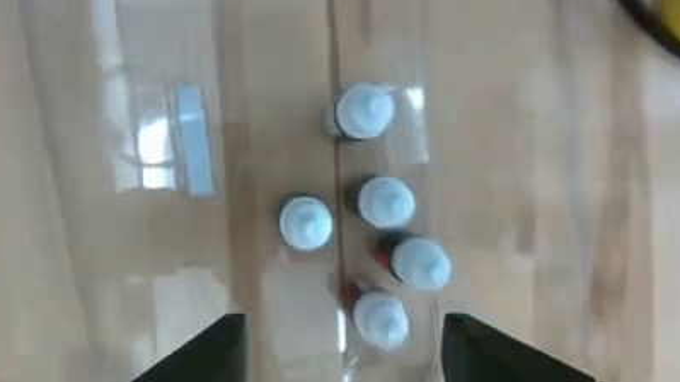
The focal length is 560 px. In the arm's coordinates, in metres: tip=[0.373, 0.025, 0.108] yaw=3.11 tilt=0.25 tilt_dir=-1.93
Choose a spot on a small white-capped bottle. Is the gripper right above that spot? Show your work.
Small white-capped bottle: at (384, 198)
Where the gripper would land: (305, 264)
Gap right in the picture ≈ 0.023 m
Gap up in the picture ≈ 0.027 m
Picture right, in the arm's axes = (cos(yaw), sin(yaw)) = (cos(3.11), sin(3.11)) = (-1.000, 0.032)
Picture up, in the arm's axes = (-sin(yaw), cos(yaw)) = (-0.032, -1.000)
Move = gap right × picture right + gap up × picture up = 0.023 × (-1.000, 0.032) + 0.027 × (-0.032, -1.000) = (-0.024, -0.026) m
Target = tip + move = (0.373, 0.025) + (-0.024, -0.026) = (0.349, -0.001) m
Distance to move = √((-0.024)² + (-0.026)²) = 0.035 m
Lined up (within 0.02 m)? 0.035 ≥ 0.02, so no
